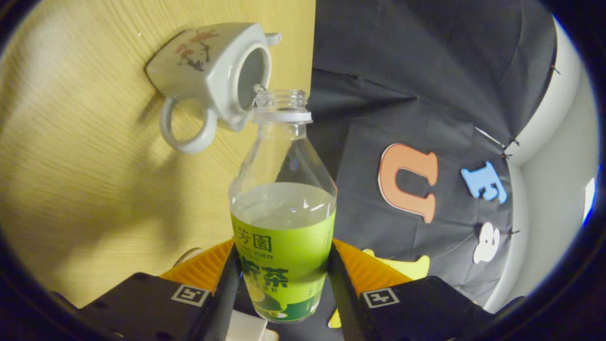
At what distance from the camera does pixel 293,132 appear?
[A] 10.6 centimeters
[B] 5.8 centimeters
A
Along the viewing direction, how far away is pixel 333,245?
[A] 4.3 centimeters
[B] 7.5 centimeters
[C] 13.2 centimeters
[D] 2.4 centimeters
C
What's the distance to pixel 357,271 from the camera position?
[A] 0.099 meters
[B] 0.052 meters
A
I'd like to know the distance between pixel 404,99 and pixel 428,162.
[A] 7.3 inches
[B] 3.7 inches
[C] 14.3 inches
C
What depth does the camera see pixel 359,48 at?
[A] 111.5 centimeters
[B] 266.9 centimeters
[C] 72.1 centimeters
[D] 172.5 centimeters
C
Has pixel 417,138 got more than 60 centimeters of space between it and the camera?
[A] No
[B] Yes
B
